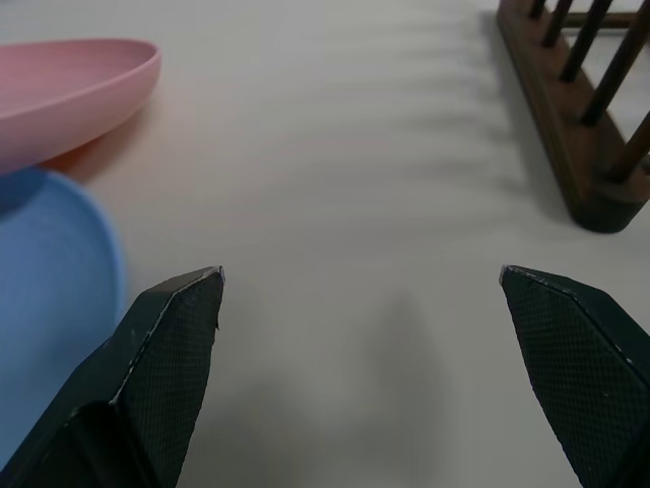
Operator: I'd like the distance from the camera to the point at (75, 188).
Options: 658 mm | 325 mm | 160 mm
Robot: 160 mm
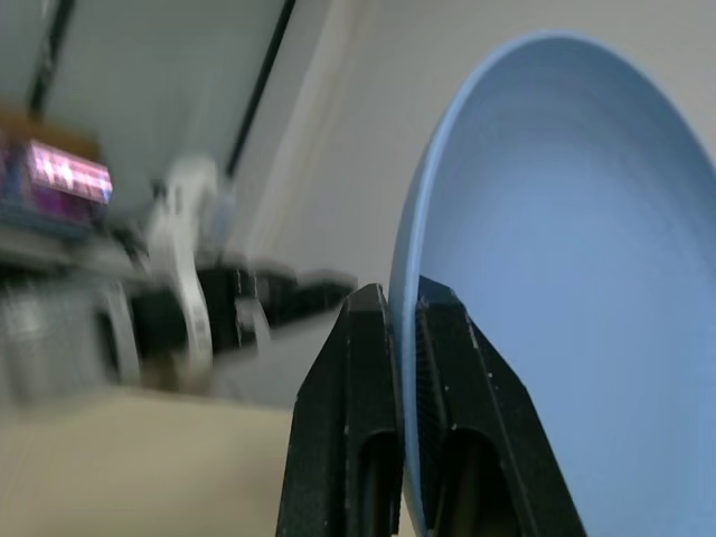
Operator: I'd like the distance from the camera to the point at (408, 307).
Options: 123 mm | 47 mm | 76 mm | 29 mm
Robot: 76 mm
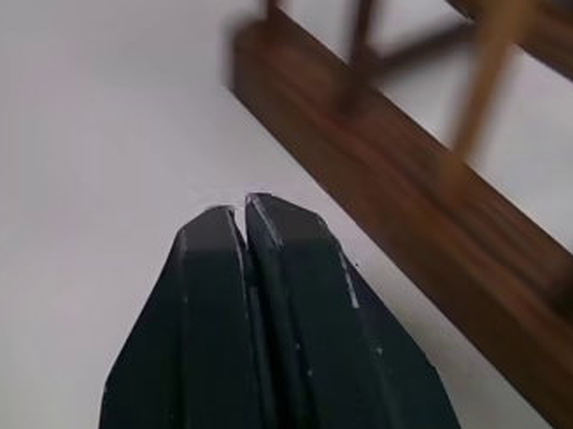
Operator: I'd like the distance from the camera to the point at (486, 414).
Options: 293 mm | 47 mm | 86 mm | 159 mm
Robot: 159 mm
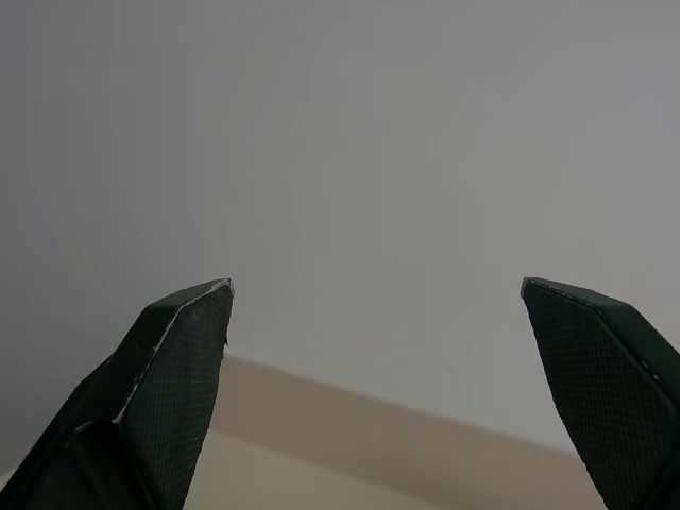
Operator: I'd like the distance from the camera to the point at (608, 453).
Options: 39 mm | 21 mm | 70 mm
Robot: 70 mm
